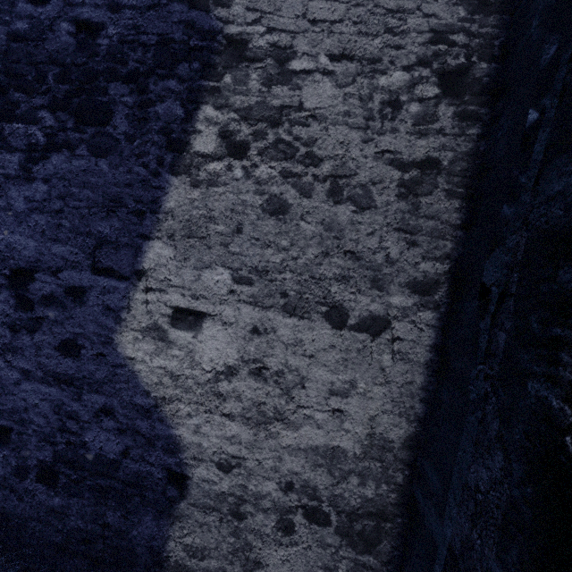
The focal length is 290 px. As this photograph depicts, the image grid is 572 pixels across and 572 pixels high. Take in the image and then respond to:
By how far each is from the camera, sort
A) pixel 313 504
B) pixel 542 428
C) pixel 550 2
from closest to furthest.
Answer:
pixel 542 428, pixel 550 2, pixel 313 504

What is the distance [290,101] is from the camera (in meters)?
2.00

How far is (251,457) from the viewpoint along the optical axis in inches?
79.4

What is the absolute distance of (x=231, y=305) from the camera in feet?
6.70

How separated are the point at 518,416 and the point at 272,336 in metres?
1.35

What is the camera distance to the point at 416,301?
6.23 feet

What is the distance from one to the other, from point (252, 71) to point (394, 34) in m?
0.99

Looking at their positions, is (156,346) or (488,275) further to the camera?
(156,346)

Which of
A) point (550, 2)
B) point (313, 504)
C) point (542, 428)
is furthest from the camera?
point (313, 504)

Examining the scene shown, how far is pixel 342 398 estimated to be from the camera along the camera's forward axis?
6.39 feet

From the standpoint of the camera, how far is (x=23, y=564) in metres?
2.17

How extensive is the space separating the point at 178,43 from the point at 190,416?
2.73 m

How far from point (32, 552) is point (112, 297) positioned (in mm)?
2076

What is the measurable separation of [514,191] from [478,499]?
1470mm

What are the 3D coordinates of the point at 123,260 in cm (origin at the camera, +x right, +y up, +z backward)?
(-121, 19, -214)

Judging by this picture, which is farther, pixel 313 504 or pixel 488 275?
pixel 313 504

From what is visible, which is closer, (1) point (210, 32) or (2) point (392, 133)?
(2) point (392, 133)

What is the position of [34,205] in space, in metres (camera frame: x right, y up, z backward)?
(-1.96, 0.63, -2.22)

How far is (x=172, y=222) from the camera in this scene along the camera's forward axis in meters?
2.10

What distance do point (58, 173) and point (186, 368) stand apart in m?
1.79

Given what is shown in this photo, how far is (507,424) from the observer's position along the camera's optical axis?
3.89 feet

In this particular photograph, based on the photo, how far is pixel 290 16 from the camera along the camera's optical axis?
6.59 ft

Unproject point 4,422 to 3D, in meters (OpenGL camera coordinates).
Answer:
(-2.20, -1.07, -2.24)
